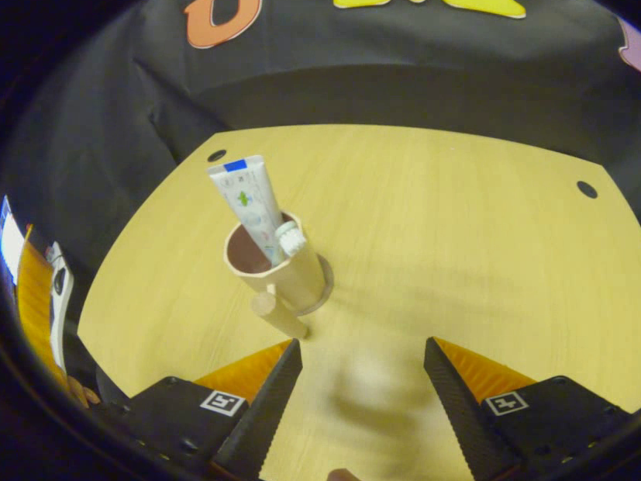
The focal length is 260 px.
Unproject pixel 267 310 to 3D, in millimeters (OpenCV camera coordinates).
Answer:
(-45, 64, 194)

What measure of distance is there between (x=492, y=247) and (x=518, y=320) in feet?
0.386

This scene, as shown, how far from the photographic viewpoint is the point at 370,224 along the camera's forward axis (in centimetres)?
34.6

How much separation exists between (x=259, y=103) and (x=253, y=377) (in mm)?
646

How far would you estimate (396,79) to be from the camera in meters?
0.373

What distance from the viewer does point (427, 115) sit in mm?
433

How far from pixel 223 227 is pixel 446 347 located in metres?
0.391

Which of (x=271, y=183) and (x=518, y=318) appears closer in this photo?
(x=518, y=318)

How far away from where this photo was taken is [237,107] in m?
0.562

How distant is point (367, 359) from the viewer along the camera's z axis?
0.779ft

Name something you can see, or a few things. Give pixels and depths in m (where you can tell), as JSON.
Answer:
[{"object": "wooden worktop", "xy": [473, 246], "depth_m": 0.285}, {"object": "toothbrush", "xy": [291, 239]}, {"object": "round coaster", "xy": [328, 274], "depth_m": 0.312}, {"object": "cup", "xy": [280, 273], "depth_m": 0.215}]

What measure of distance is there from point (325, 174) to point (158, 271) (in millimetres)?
379

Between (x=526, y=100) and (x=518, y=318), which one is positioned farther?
(x=526, y=100)

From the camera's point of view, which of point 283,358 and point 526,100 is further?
point 526,100

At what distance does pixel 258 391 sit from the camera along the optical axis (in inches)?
3.41

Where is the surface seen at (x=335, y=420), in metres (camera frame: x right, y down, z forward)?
(0.003, 0.218, 0.202)

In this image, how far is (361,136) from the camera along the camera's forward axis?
0.495 metres

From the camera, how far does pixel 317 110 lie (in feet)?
1.676
